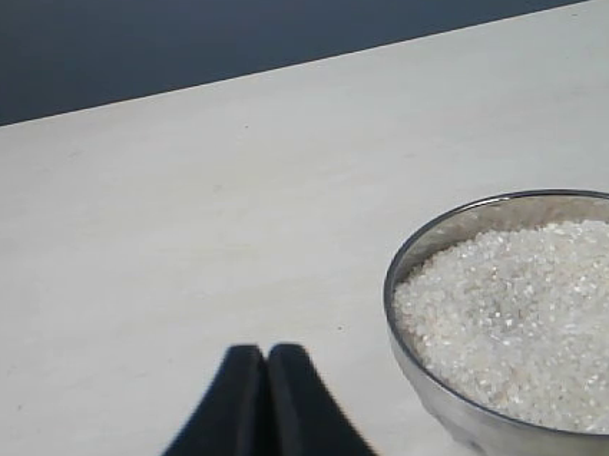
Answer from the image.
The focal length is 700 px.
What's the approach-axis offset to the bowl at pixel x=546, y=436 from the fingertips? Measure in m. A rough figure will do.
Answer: 0.08 metres
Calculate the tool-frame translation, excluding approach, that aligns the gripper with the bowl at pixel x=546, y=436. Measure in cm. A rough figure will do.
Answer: 9 centimetres right, then 7 centimetres down
